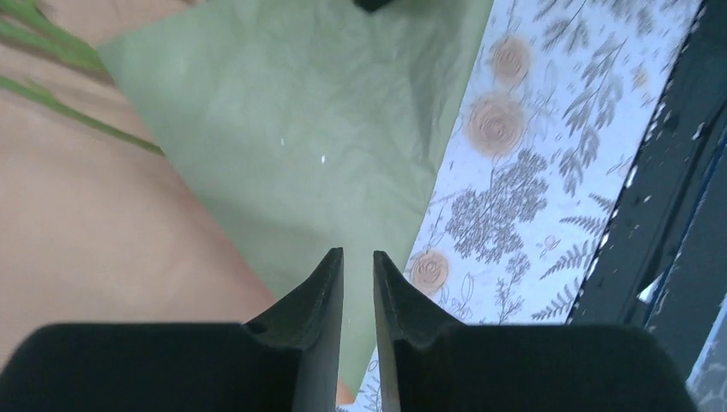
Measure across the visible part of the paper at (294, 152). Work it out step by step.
Real size: about 18.8 cm
Endpoints: (127, 97), (429, 197)
Apparent size = sqrt((429 - 127)^2 + (197 - 97)^2) = 318 px
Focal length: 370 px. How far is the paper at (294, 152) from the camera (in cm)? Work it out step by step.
Depth = focal length * real size / apparent size = 370 * 18.8 / 318 = 21.9 cm
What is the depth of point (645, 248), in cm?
27.1
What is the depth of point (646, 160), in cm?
26.2
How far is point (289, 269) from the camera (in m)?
0.23
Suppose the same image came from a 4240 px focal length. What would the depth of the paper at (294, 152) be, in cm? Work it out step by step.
Depth = focal length * real size / apparent size = 4240 * 18.8 / 318 = 250.7 cm
